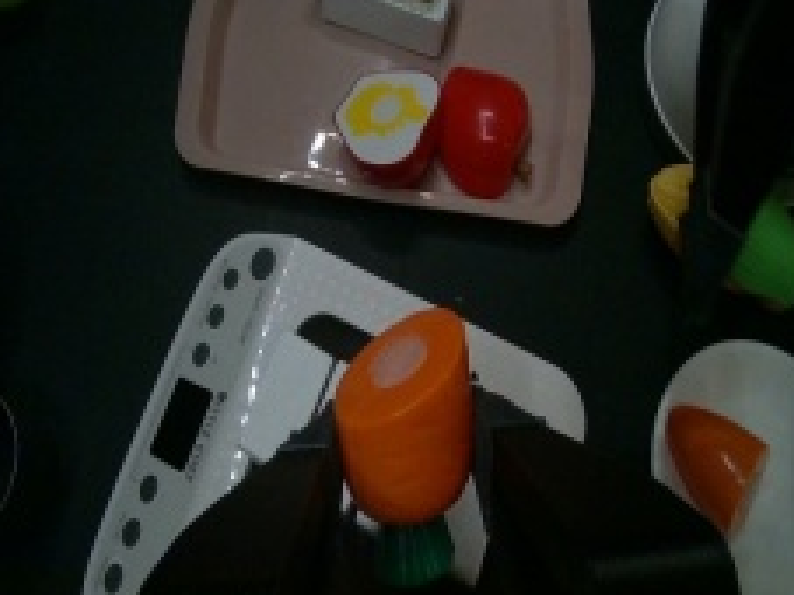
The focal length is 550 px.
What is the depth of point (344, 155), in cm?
29.5
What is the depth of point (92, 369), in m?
0.264
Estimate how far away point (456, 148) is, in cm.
27.8
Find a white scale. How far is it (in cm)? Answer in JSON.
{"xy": [239, 376], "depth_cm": 22.8}
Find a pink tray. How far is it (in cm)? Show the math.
Location: (264, 82)
Endpoints: (189, 25), (590, 83)
Size in pixels = √((590 - 189)² + (83 - 25)²) = 405 px
Actual size ≈ 22.9 cm
Depth = focal length · actual size / size in pixels = 550 · 22.9 / 405 = 31.1 cm
